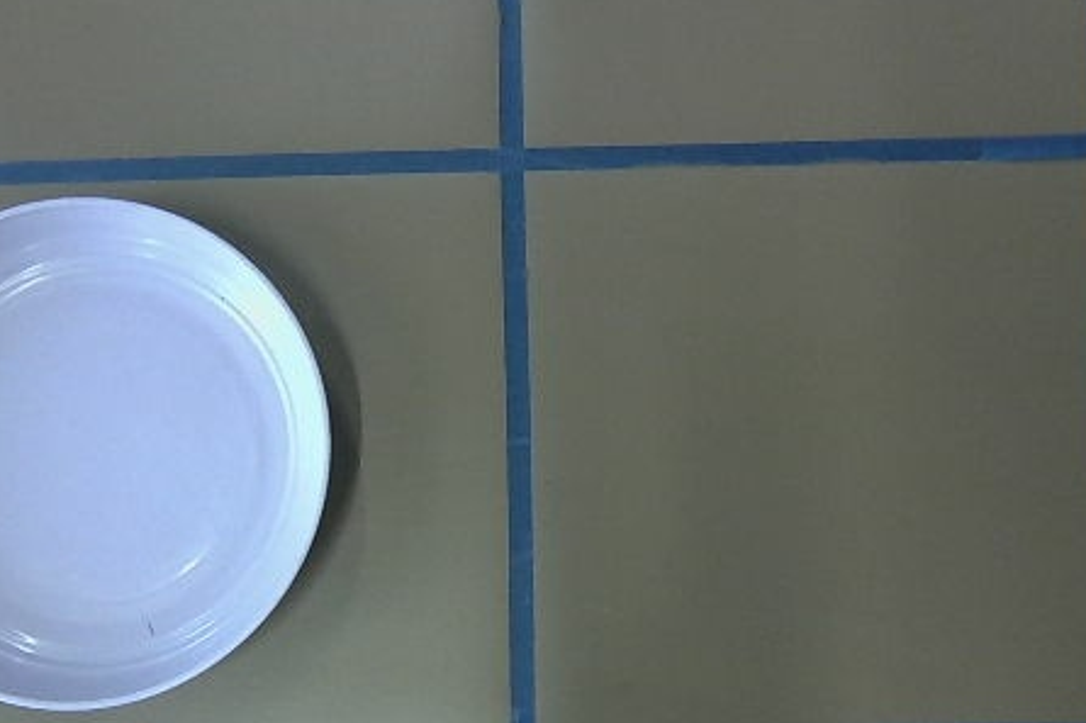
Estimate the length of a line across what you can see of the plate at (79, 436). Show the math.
Real span: about 19.8 cm
Edge pixels: (75, 200), (75, 709)
Apparent span = 709 - 200 = 509 px
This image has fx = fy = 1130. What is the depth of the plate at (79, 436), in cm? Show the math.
Depth = focal length * real span / apparent span = 1130 * 19.8 / 509 = 44.0 cm
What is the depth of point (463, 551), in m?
0.451
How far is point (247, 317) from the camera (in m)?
0.449
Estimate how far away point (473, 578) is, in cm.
45.0
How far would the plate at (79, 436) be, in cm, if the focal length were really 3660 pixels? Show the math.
Depth = focal length * real span / apparent span = 3660 * 19.8 / 509 = 142.4 cm
